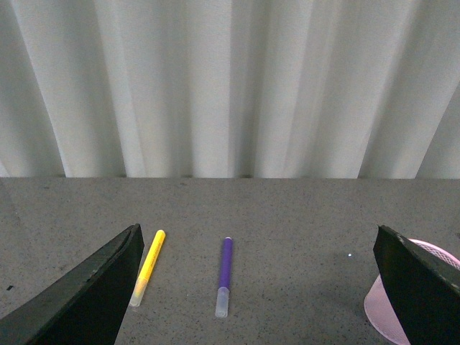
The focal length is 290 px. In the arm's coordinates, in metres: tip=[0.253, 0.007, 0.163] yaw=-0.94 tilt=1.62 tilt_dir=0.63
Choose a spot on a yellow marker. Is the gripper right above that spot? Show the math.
Yellow marker: at (147, 267)
Spot straight below the gripper: below the image
Error right in the image ≈ -0.119 m
Error up in the image ≈ 0.224 m
Image right, in the arm's axes = (cos(yaw), sin(yaw)) = (cos(-0.94), sin(-0.94)) = (0.590, -0.808)
Image up, in the arm's axes = (-sin(yaw), cos(yaw)) = (0.808, 0.590)
Move = error right * image right + error up * image up = -0.119 * (0.590, -0.808) + 0.224 * (0.808, 0.590) = (0.111, 0.228) m
Target = tip + move = (0.253, 0.007) + (0.111, 0.228) = (0.364, 0.235) m
Length of the move = sqrt(0.111^2 + 0.228^2) = 0.254 m
Lined up (within 0.02 m)? 0.254 >= 0.02, so no
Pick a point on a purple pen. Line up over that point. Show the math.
Purple pen: at (227, 247)
Spot straight below the gripper: below the image
Error right in the image ≈ -0.004 m
Error up in the image ≈ 0.271 m
Image right, in the arm's axes = (cos(yaw), sin(yaw)) = (cos(-0.94), sin(-0.94)) = (0.590, -0.808)
Image up, in the arm's axes = (-sin(yaw), cos(yaw)) = (0.808, 0.590)
Move = error right * image right + error up * image up = -0.004 * (0.590, -0.808) + 0.271 * (0.808, 0.590) = (0.217, 0.163) m
Target = tip + move = (0.253, 0.007) + (0.217, 0.163) = (0.470, 0.170) m
Length of the move = sqrt(0.217^2 + 0.163^2) = 0.271 m
Lined up already (within 0.02 m)? 0.271 >= 0.02, so no
